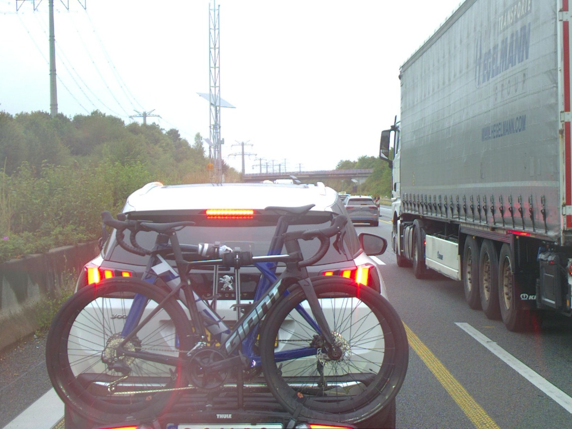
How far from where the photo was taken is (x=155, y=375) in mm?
6217

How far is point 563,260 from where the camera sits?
412 inches

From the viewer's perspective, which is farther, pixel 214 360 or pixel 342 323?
pixel 342 323

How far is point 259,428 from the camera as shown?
546 cm

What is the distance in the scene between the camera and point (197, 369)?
18.2 ft

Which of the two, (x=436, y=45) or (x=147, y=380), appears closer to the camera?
(x=147, y=380)

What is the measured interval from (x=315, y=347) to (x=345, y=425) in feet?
1.93

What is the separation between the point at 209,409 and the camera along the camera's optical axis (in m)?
6.10

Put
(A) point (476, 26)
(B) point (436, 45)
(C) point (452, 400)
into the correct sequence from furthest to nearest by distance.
(B) point (436, 45) → (A) point (476, 26) → (C) point (452, 400)

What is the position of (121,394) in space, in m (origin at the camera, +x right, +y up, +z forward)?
(-0.74, -0.80, 5.52)

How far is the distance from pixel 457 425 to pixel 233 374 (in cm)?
298

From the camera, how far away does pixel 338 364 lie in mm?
5596

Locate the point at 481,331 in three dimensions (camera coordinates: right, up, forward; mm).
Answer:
(2158, -1290, 13533)

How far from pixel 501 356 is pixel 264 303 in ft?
19.8

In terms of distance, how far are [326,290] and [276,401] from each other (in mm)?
626

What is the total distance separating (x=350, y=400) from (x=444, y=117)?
1329 centimetres

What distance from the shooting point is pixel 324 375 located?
613 centimetres

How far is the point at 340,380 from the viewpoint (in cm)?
615

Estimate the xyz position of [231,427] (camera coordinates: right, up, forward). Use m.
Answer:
(-0.24, -0.94, 5.47)

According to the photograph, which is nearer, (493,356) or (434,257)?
(493,356)

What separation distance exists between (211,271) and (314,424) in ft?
2.82

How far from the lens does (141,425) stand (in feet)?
18.0

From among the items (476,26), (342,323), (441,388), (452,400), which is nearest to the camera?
(342,323)
